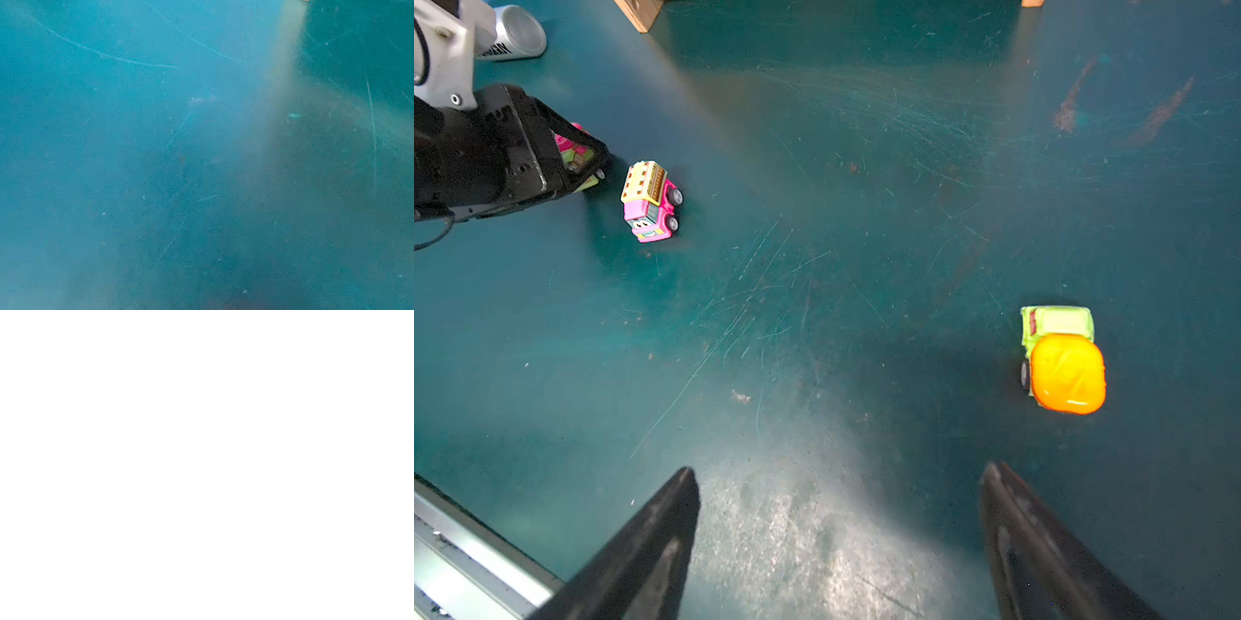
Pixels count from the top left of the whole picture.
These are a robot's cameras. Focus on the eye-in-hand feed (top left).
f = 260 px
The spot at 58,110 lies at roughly 13 cm from the camera.
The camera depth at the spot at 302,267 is 10 cm.
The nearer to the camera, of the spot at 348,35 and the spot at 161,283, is the spot at 161,283.
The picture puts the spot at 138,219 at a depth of 11 cm.
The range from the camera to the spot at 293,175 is 11 cm.
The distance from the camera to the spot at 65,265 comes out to 10 cm.
